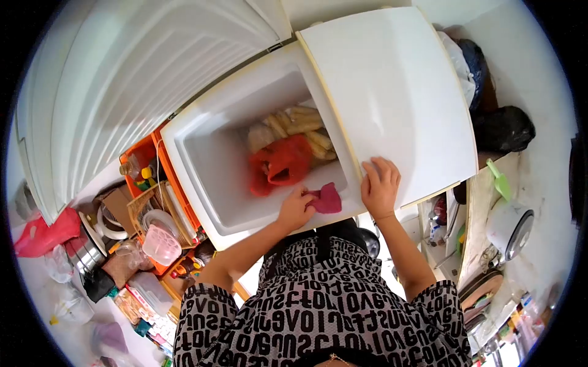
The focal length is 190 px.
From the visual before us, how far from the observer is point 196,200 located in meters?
0.613

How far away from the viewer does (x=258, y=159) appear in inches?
32.75

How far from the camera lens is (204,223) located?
636 mm

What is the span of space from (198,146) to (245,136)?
364mm

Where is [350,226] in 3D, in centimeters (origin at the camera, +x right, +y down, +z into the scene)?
(19.8, 16.2, 63.8)

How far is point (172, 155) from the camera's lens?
1.897 feet

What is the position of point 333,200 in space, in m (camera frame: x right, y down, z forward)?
(0.106, 0.054, 0.518)

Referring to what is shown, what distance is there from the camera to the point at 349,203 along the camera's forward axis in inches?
19.93

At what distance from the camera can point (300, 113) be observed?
3.476 feet

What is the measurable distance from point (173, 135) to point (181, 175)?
15.2 cm

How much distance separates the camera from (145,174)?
539mm

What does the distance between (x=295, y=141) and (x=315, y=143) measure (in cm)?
11.6

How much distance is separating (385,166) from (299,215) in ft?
0.797

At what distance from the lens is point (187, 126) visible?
0.556m

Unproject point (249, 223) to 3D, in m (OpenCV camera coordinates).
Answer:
(-0.155, 0.144, 0.621)

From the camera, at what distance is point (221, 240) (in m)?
0.646
